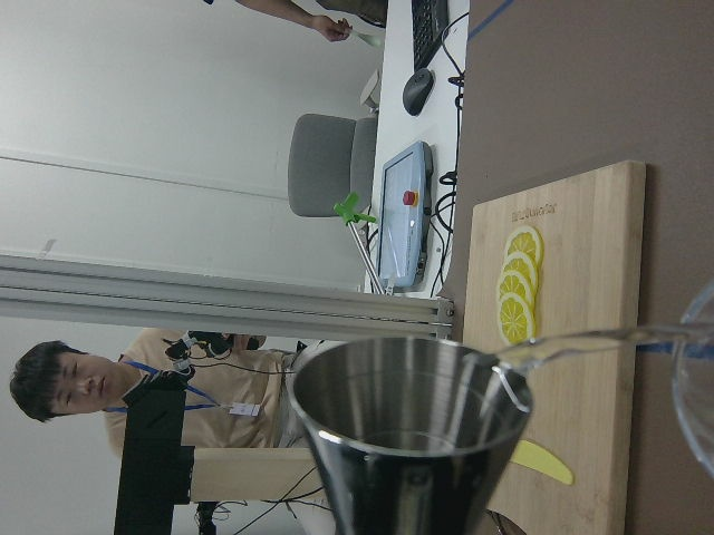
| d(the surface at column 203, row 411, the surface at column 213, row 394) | 0.06 meters |
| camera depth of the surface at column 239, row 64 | 2.62 meters |
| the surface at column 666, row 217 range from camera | 0.38 meters |
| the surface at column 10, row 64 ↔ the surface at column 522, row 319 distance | 2.68 meters |
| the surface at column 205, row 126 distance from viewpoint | 2.54 meters |
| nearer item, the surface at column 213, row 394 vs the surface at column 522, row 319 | the surface at column 522, row 319 |
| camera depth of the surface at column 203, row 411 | 1.70 meters |
